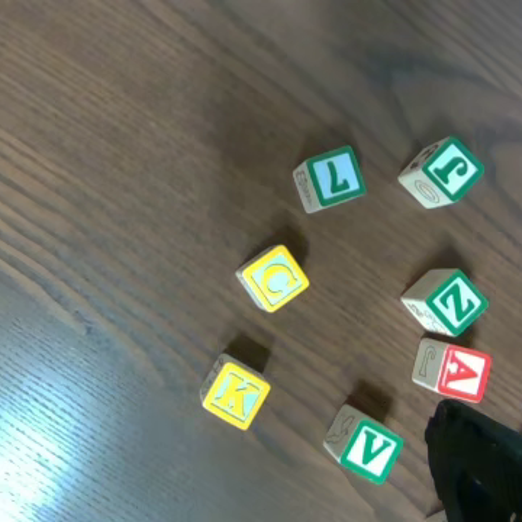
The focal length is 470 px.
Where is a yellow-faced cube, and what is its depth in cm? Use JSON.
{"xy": [273, 277], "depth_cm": 27.5}
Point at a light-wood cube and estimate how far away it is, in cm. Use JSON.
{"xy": [444, 299], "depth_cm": 28.1}
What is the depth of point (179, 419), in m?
0.30
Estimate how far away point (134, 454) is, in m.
0.30
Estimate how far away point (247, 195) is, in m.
0.31
